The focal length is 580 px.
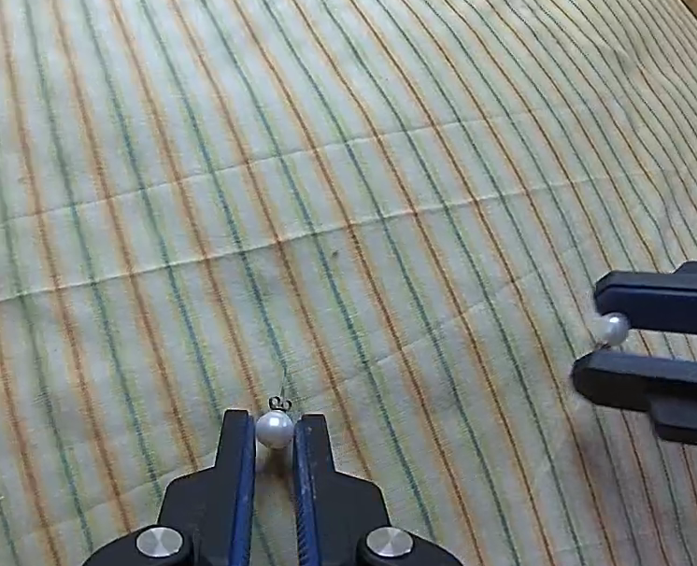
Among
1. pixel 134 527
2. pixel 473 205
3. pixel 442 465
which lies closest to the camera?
pixel 134 527

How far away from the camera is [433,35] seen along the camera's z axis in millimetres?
177

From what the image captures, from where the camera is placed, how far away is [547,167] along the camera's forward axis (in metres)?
0.168

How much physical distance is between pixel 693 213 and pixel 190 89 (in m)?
0.174

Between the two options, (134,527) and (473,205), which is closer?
(134,527)

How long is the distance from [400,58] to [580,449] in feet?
0.412

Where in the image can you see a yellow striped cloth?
[81,116]

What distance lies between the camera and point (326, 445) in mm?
107

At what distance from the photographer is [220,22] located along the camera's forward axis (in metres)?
0.163

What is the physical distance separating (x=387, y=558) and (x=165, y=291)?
82 mm

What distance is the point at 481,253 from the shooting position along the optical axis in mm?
152

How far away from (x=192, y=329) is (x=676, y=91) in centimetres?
21.0

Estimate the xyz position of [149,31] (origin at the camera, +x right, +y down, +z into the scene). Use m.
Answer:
(-0.059, -0.077, 0.156)

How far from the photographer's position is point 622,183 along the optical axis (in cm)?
17.5

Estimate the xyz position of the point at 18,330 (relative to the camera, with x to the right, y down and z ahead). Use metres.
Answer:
(-0.076, 0.011, 0.118)

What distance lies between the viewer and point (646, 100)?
195 millimetres

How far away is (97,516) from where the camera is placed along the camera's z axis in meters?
0.109

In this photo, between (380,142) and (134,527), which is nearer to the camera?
(134,527)
